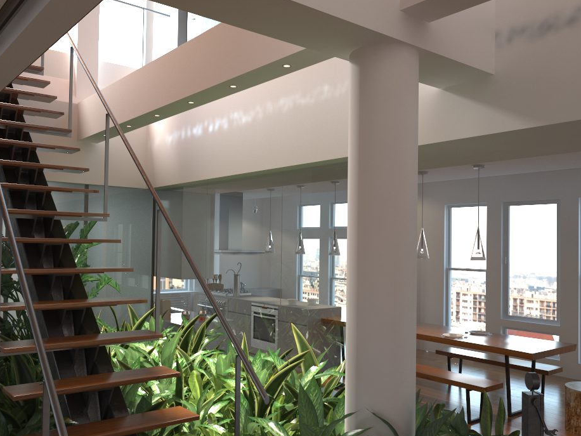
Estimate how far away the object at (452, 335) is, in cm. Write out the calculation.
Edges: (442, 334), (463, 336)
Physical span ≈ 22.8 cm
Span in the image = √((463 − 442)² + (336 − 334)²) = 21 px
Focal length ≈ 560 px
Distance from the camera = focal length × physical span ÷ span in the image = 560 × 22.8 ÷ 21 = 608.0 cm
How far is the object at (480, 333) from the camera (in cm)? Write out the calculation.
Edges: (468, 332), (491, 334)
Physical span ≈ 25.9 cm
Span in the image = √((491 − 468)² + (334 − 332)²) = 23 px
Distance from the camera = focal length × physical span ÷ span in the image = 560 × 25.9 ÷ 23 = 630.6 cm
